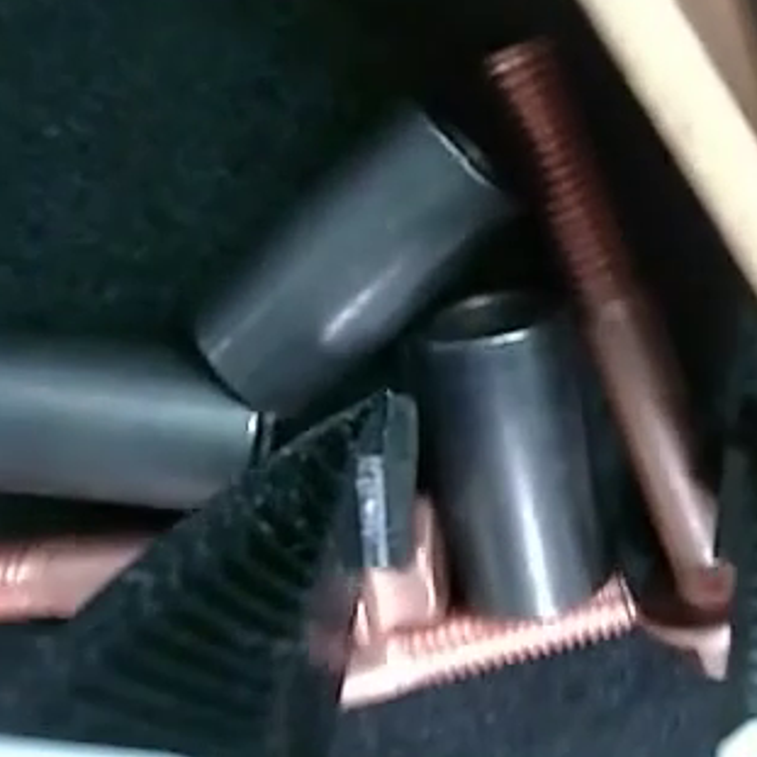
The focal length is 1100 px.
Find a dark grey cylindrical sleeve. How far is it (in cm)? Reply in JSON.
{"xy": [507, 449], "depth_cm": 12.8}
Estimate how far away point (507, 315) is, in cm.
12.9
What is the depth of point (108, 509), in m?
0.14
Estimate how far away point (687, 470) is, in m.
0.13
